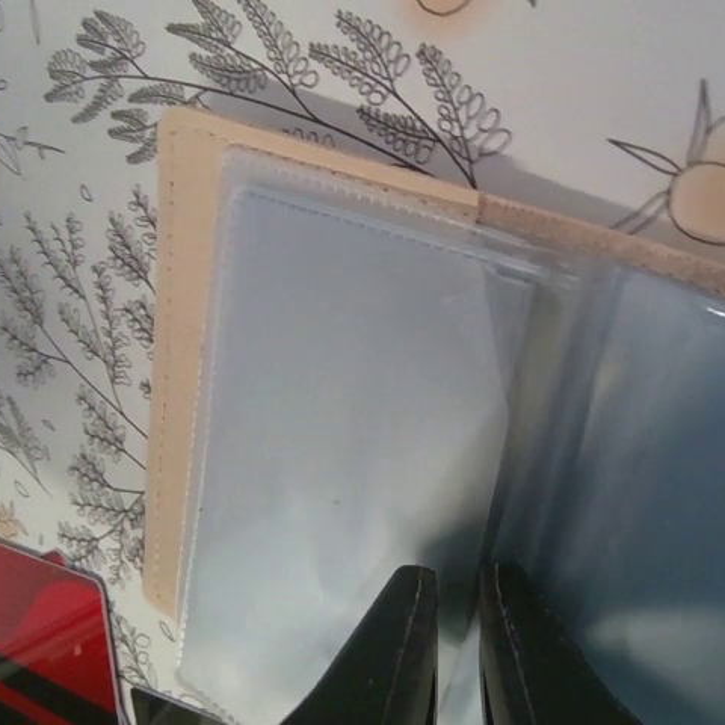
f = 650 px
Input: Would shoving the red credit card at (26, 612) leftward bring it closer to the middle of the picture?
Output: no
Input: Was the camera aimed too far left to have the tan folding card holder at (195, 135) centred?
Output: no
